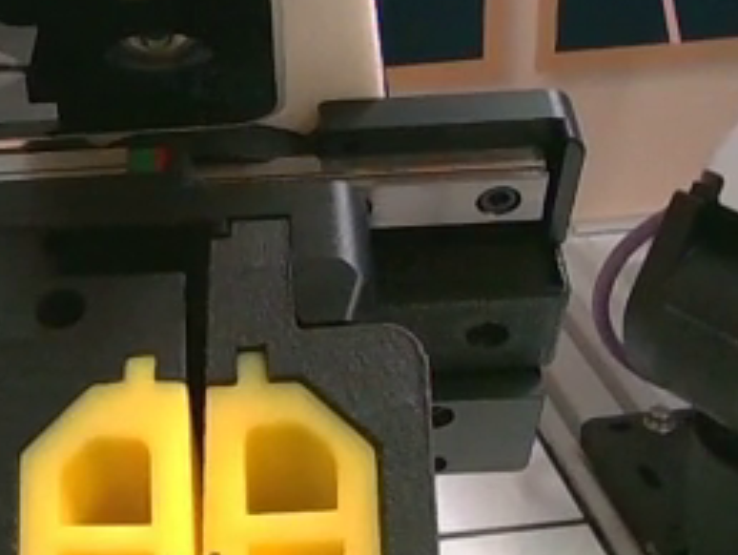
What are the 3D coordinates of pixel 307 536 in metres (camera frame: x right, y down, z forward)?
(-0.007, 0.028, 0.126)

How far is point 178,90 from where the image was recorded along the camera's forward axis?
11.5cm

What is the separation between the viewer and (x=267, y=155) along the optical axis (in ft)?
0.502

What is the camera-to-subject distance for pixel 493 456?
189mm

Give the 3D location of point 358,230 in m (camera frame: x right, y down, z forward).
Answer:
(-0.002, -0.006, 0.141)

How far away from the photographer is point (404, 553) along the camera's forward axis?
127mm

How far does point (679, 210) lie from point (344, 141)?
267 mm

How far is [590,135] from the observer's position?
2.342ft

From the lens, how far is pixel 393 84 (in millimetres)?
673

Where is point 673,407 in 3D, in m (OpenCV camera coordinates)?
(0.138, 0.059, 0.554)

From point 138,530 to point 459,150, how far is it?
6.6cm

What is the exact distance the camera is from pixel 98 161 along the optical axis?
145mm

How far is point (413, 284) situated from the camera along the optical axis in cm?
16.4

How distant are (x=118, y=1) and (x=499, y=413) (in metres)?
0.103

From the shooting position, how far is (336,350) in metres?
0.133

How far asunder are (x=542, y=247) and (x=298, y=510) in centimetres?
5.4

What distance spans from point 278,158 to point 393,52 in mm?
524
